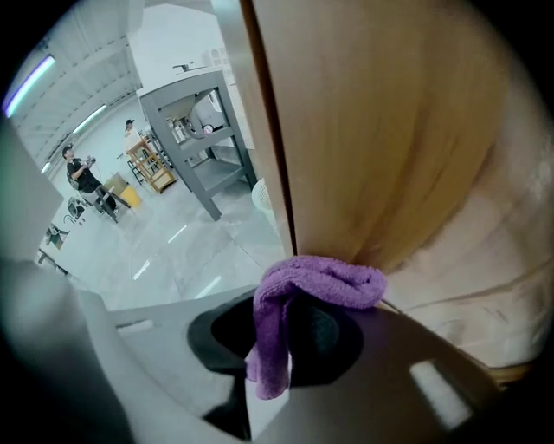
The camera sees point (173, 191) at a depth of 1310mm.
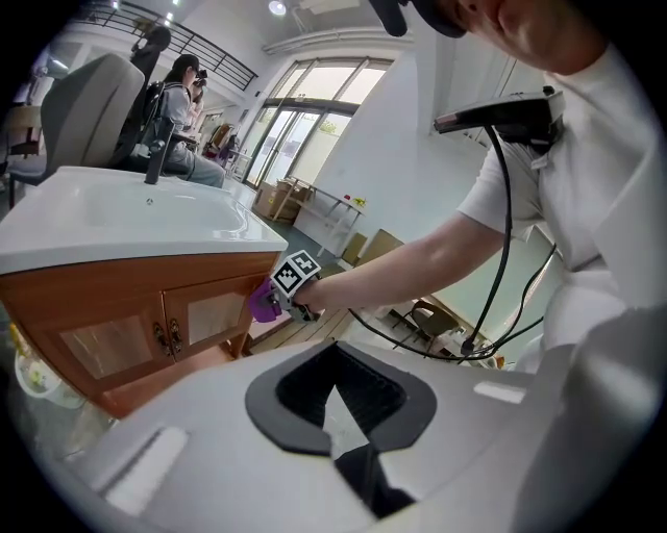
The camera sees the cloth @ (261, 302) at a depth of 393mm.
